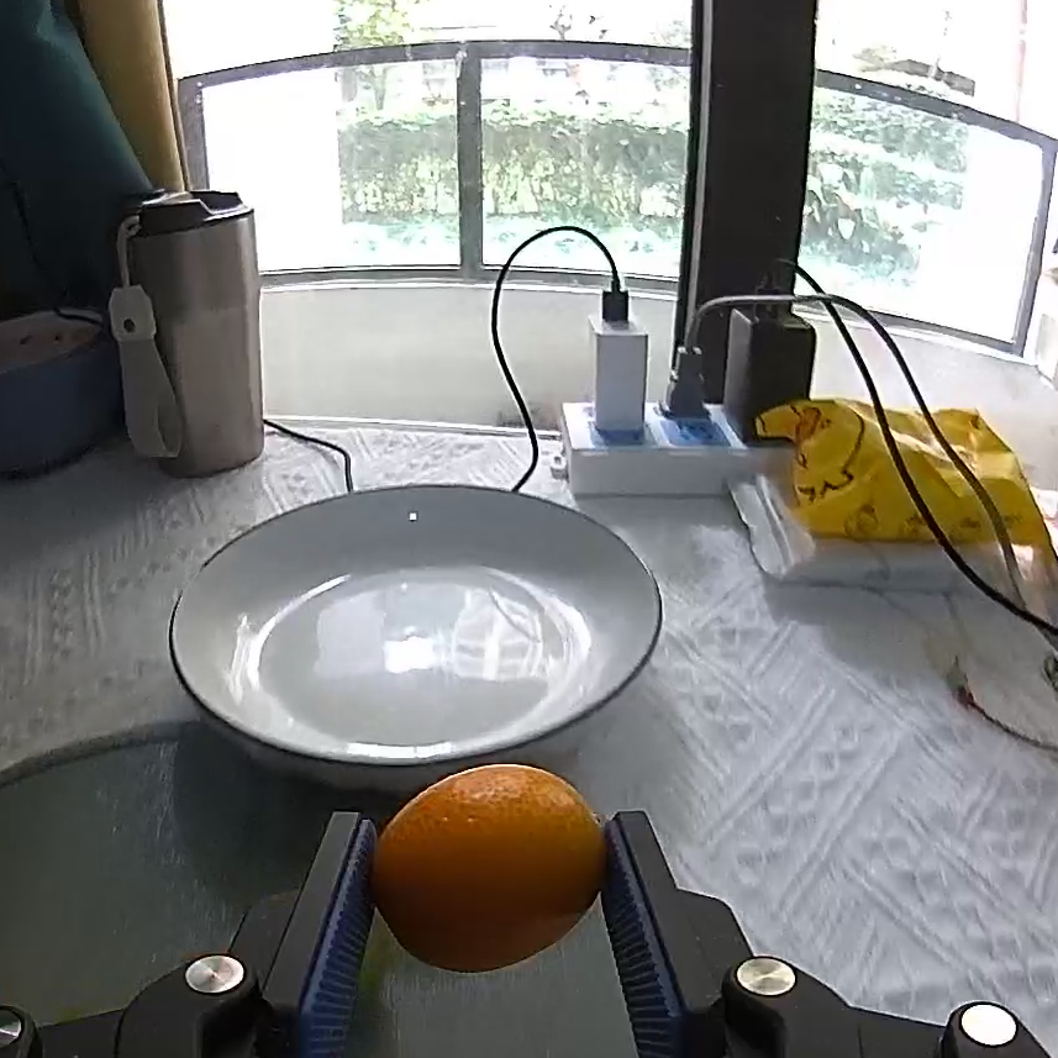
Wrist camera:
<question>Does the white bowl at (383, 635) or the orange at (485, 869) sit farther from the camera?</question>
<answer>white bowl</answer>
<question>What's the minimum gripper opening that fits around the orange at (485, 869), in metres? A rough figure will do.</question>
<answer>0.04</answer>
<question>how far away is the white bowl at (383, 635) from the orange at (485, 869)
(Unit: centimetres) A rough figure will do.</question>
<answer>20</answer>
